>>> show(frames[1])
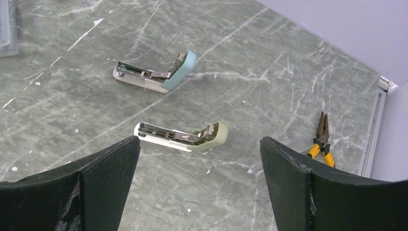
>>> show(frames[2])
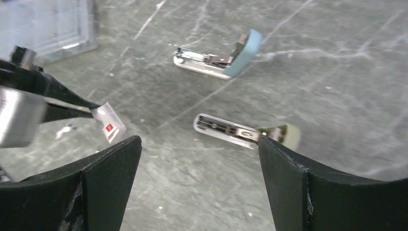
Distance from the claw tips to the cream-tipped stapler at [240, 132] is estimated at 14.7 cm.
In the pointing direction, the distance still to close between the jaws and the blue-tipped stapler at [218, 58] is 18.3 cm.
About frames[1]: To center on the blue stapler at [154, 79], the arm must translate left.
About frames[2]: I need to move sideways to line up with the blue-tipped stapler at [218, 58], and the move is 2.2 cm to the right.
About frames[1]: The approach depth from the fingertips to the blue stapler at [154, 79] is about 20.1 cm.
